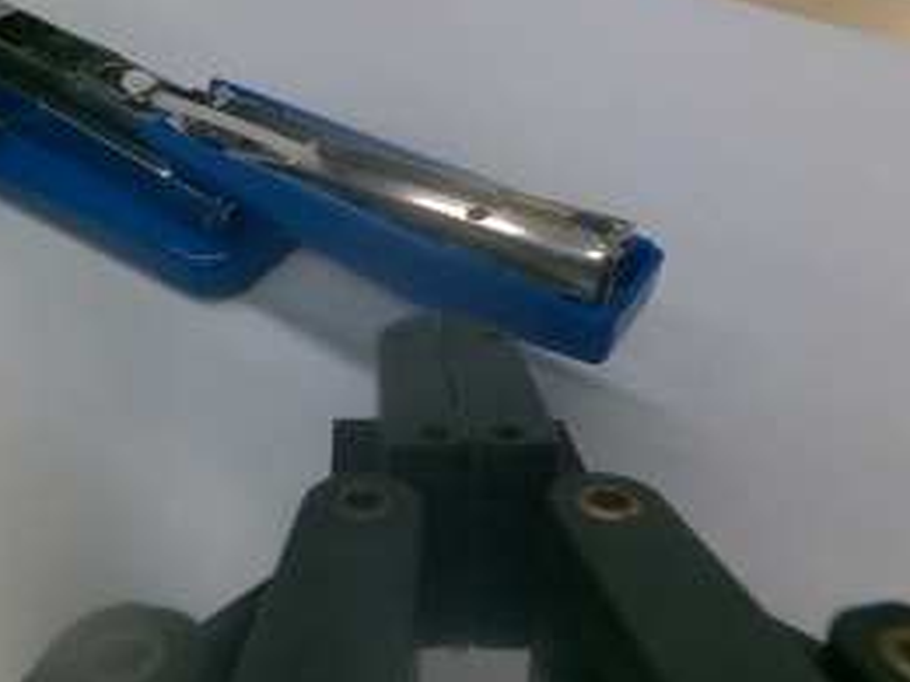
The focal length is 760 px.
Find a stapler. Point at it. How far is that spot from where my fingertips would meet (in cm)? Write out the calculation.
Where the fingertips would meet: pixel (430, 375), depth: about 11.2 cm
Stapler: pixel (278, 204), depth: about 15.9 cm
Ahead = object depth - fingertip depth = 15.9 - 11.2 = 4.7 cm
Right of the fingertips: about -2.8 cm
Down from the fingertips: about -3.3 cm
Straight-line distance = sqrt(ahead^2 + right^2 + down^2) = sqrt(4.7^2 + (-2.8)^2 + (-3.3)^2) = 6.4 cm
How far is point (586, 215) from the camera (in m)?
0.133
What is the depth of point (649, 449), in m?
0.147
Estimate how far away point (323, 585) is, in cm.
5.7
